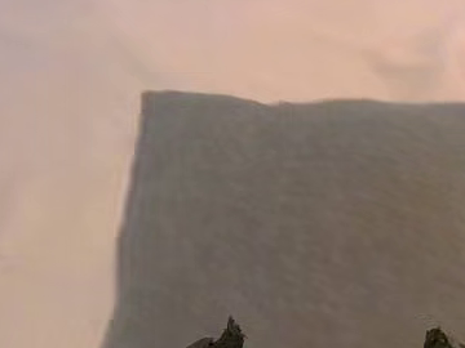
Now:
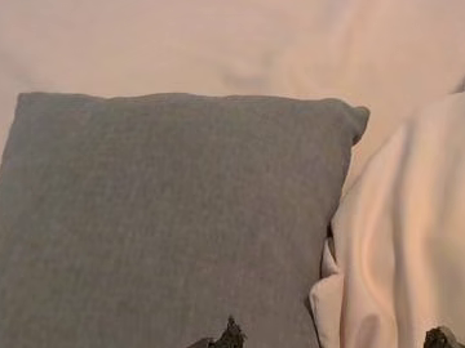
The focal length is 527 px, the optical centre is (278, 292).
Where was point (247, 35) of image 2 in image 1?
[401, 10]
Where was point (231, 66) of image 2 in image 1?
[385, 50]
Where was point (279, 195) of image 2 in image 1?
out of view
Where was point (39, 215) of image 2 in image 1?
[207, 276]
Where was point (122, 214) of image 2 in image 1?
[323, 283]
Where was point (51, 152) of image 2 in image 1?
[208, 181]
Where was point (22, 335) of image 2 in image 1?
out of view
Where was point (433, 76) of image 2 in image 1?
out of view
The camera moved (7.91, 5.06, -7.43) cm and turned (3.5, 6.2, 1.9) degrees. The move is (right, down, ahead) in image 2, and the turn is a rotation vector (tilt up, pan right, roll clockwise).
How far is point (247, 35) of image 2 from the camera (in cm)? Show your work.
In image 1: (401, 10)
Lens distortion: small
Corrected for the turn = (401, 10) rotated by (-3.5, -6.2, -1.9) degrees = (331, 52)
Shift in x = 331 − 247 = 84 px
Pixels from centre = 331 − 278 = 53 px
Depth = (focal length × move right − pixels from centre × move ahead) / shift = (527 × 7.91 − 53 × (-7.43)) / 84 = (4168.57 − (-393.79)) / 84 = 4562.36 / 84 = 54.3 cm
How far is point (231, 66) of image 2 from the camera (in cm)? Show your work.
In image 1: (385, 50)
Lens distortion: small
Corrected for the turn = (385, 50) rotated by (-3.5, -6.2, -1.9) degrees = (318, 89)
Shift in x = 318 − 231 = 87 px
Pixels from centre = 318 − 278 = 40 px
Depth = (focal length × move right − pixels from centre × move ahead) / shift = (527 × 7.91 − 40 × (-7.43)) / 87 = (4168.57 − (-297.2)) / 87 = 4465.77 / 87 = 51.3 cm
